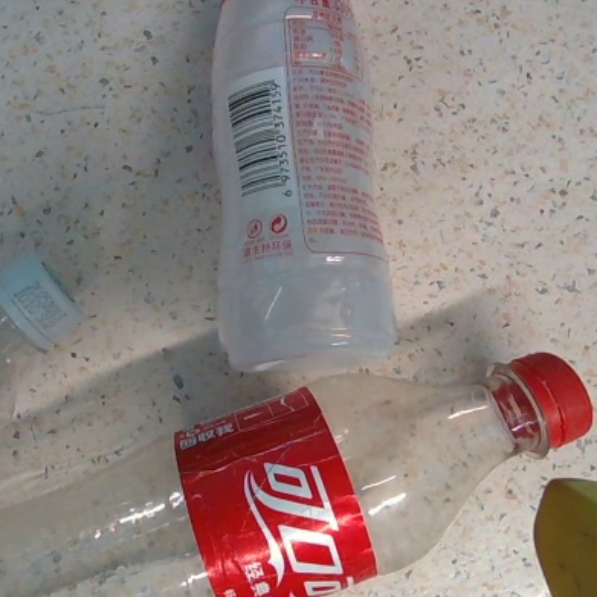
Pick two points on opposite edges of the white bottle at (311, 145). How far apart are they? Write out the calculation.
Actual size: about 4.9 cm
Edges: (215, 149), (369, 143)
Apparent size = sqrt((369 - 215)^2 + (149 - 143)^2) = 154 px
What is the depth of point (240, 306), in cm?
17.7
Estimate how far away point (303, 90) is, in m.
0.181
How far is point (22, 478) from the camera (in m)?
0.222
